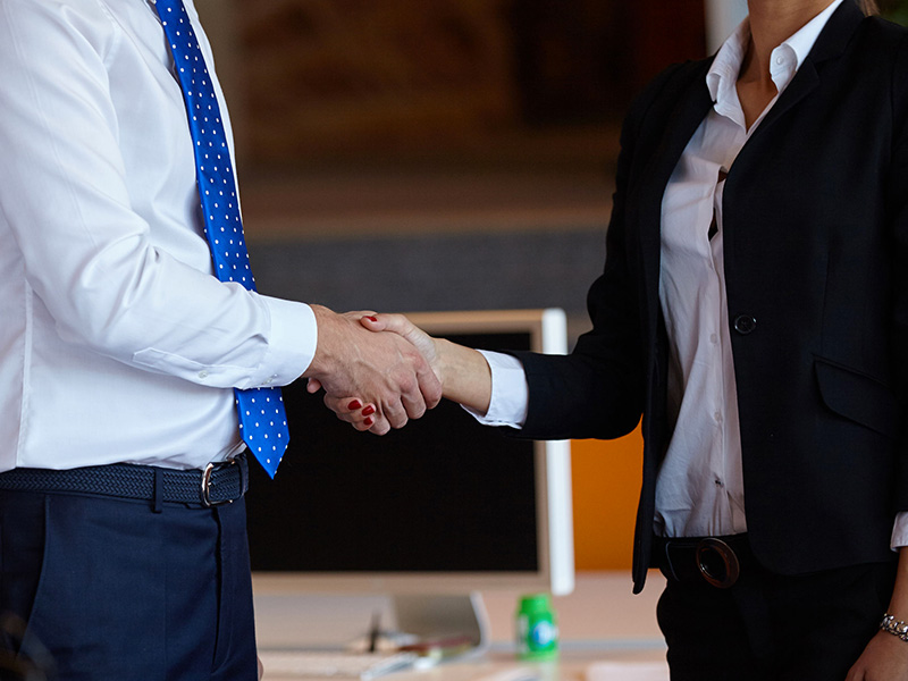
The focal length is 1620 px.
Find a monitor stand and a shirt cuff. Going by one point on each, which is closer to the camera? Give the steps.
Monitor stand: at (444, 621), depth ≈ 242.2 cm
Shirt cuff: at (287, 342), depth ≈ 172.7 cm
Depths: 172.7 < 242.2
Closer: shirt cuff
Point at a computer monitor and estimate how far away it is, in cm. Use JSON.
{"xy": [417, 502], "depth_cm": 230.0}
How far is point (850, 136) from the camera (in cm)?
170.0
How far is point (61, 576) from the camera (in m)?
1.616
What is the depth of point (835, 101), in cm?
172.9
